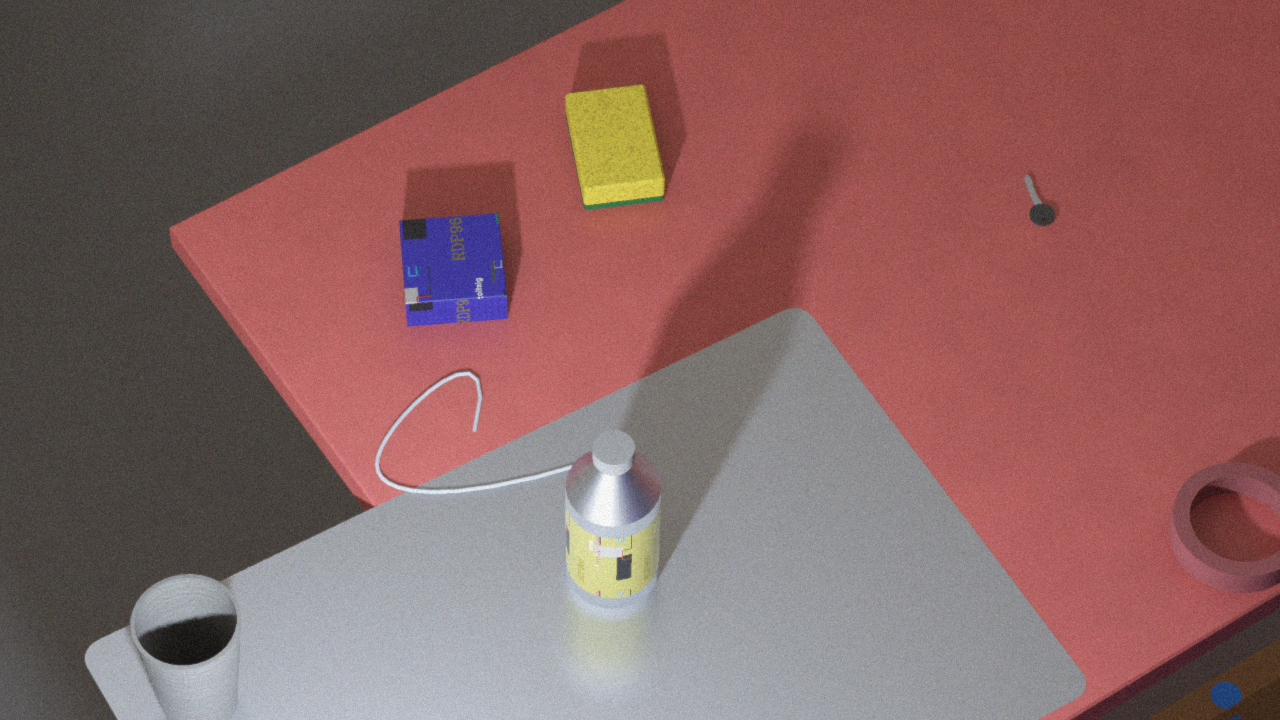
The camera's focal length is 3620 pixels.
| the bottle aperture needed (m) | 0.07 |
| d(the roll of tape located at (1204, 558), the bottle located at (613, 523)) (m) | 0.45 |
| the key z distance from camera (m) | 2.90 |
